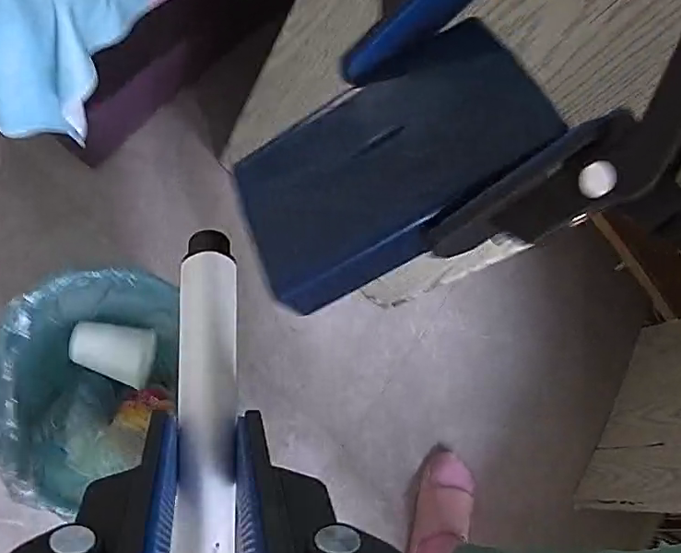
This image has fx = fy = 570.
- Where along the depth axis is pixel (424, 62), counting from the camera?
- About 149 mm.
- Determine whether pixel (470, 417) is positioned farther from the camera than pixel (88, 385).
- Yep.
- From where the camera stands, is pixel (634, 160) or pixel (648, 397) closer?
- Pixel (634, 160).
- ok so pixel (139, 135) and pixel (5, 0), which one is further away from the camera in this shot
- Pixel (139, 135).
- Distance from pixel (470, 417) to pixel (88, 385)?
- About 625 mm.
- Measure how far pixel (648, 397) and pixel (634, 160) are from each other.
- About 1079 mm.
